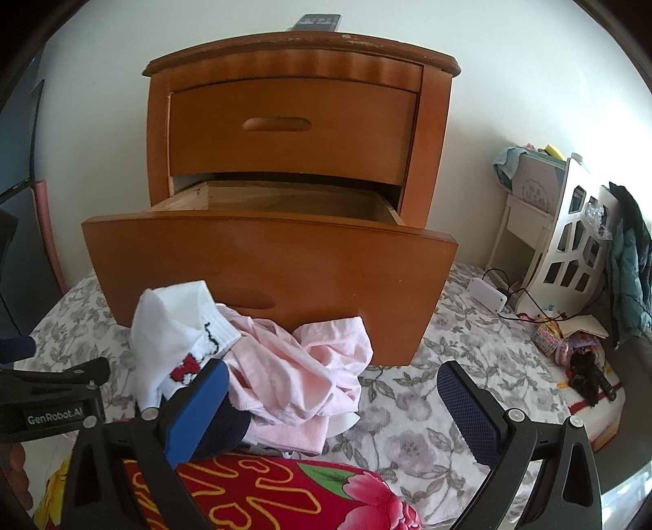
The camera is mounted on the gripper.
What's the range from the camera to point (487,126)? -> 53.1 cm
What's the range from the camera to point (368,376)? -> 37.5 cm
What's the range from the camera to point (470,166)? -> 61.2 cm
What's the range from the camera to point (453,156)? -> 60.2 cm
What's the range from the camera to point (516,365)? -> 39.8 cm
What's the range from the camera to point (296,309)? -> 21.2 cm
